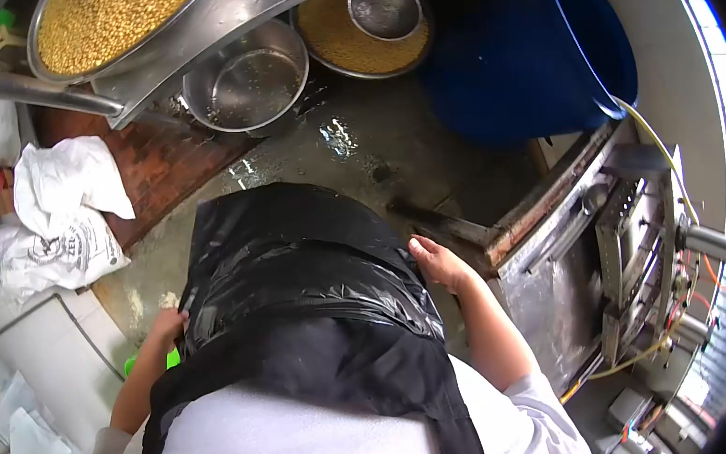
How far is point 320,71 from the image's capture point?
125.6cm

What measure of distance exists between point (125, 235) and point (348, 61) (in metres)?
1.277

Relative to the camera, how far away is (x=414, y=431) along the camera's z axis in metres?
0.150

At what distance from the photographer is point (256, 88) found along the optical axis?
1039 millimetres

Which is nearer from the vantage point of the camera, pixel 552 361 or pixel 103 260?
pixel 552 361

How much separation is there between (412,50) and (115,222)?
1.526 m

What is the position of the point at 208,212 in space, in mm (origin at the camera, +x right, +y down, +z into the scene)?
(-482, -44, 808)

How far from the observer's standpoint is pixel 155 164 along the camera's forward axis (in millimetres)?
999

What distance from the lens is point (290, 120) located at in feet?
4.098

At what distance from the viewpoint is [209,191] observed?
121.3 cm

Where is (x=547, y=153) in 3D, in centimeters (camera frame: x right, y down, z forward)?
(106.3, -40.3, 135.3)

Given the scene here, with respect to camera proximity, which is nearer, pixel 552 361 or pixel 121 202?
pixel 552 361

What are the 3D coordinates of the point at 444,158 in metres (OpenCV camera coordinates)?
(0.424, -0.346, 1.402)

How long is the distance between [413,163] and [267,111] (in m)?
0.736

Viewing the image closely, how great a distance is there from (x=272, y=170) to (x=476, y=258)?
3.140 ft

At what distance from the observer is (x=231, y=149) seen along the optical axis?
111.8 cm

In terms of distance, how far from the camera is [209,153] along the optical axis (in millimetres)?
1076

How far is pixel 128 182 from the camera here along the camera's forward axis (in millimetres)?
993

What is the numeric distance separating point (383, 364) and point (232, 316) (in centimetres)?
19.8

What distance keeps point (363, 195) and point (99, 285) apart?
1645 millimetres
